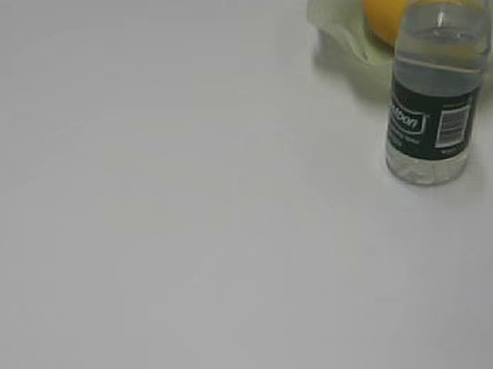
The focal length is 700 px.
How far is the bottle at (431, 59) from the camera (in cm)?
43.6
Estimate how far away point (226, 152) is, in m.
0.524
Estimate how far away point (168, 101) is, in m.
0.567
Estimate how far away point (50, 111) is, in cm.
56.3
